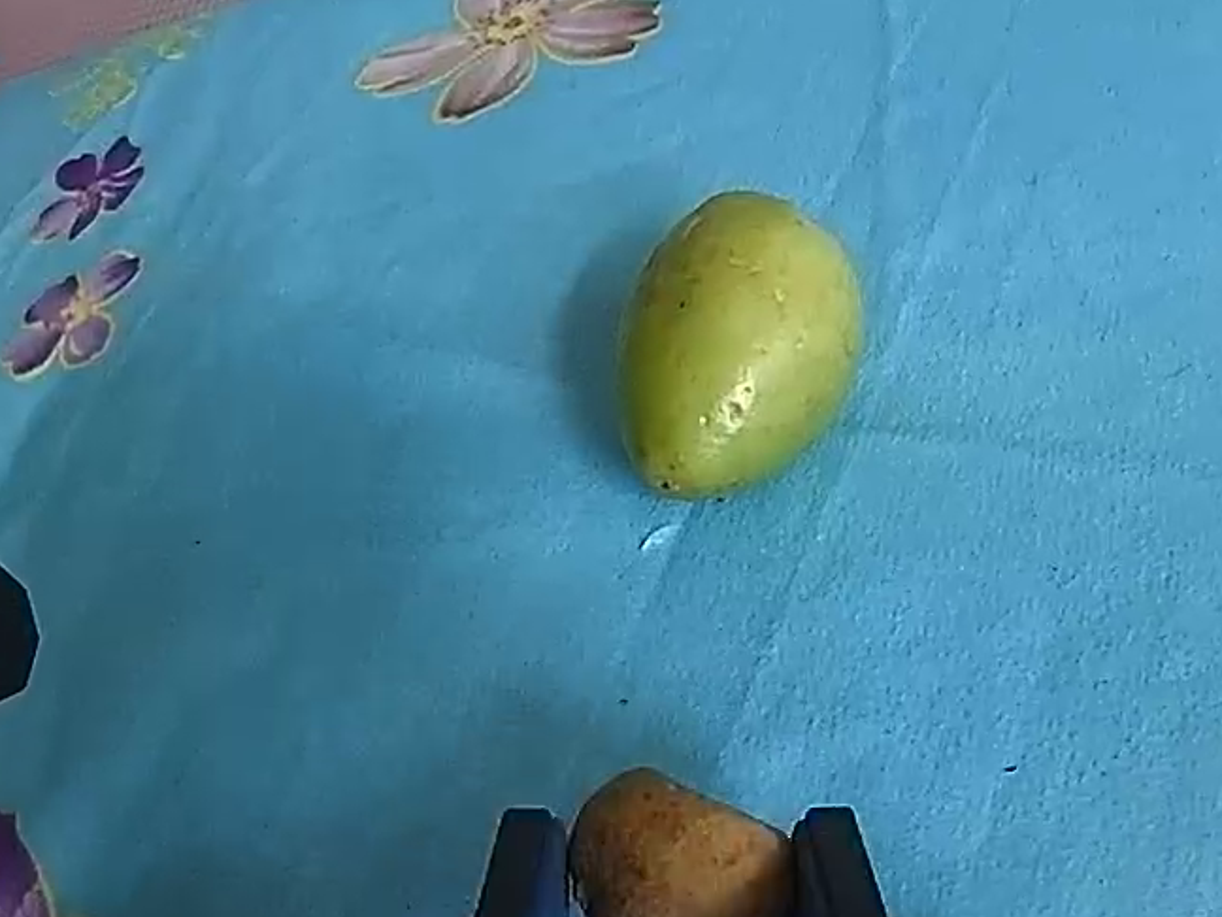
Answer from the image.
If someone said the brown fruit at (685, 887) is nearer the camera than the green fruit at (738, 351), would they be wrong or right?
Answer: right
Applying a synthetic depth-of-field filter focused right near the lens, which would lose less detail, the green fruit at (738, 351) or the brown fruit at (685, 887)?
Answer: the brown fruit
